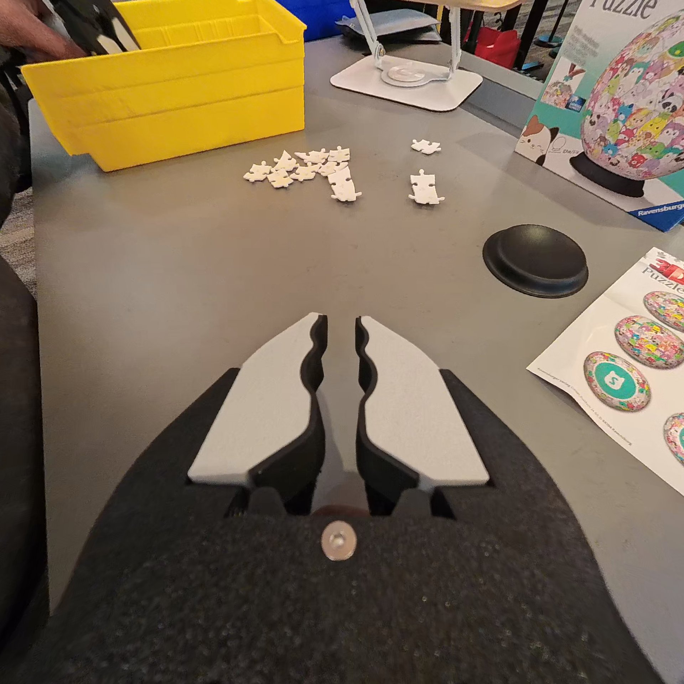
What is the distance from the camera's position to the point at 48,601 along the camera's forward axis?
0.149 metres

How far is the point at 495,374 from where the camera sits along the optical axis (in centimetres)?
21.1

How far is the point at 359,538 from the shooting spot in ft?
0.163

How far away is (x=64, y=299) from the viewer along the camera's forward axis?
0.827 ft

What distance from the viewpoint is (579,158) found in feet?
1.042

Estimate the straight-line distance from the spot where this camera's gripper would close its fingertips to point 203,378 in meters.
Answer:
0.128

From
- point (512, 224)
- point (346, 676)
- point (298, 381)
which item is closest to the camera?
point (346, 676)

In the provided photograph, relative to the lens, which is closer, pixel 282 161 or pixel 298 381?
pixel 298 381

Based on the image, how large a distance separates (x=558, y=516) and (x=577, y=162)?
418mm

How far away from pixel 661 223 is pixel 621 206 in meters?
0.040

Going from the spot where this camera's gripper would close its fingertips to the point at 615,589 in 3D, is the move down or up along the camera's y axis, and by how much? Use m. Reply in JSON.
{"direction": "down", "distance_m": 0.137}

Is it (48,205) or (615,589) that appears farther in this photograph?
(48,205)

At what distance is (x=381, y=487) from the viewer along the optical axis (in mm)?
72

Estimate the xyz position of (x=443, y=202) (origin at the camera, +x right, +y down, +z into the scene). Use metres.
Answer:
(0.113, -0.155, 0.319)

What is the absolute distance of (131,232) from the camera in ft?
0.975

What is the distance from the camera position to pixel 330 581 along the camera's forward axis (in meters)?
0.044

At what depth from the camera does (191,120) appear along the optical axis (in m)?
0.345

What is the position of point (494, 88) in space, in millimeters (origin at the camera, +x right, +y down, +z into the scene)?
(253, -421, 476)

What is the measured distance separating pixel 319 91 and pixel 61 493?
60.6cm

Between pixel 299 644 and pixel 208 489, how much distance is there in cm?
3.3

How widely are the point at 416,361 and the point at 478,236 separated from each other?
0.819 feet

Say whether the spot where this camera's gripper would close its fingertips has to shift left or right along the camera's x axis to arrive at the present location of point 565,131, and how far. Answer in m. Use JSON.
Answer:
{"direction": "right", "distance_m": 0.248}

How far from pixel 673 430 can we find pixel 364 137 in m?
0.440

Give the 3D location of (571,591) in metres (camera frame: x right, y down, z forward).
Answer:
(0.038, 0.041, 0.047)

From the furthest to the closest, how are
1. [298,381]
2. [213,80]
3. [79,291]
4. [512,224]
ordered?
[213,80]
[512,224]
[79,291]
[298,381]

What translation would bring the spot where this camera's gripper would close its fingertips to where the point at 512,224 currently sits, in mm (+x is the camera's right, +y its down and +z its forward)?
(178, -112, 155)
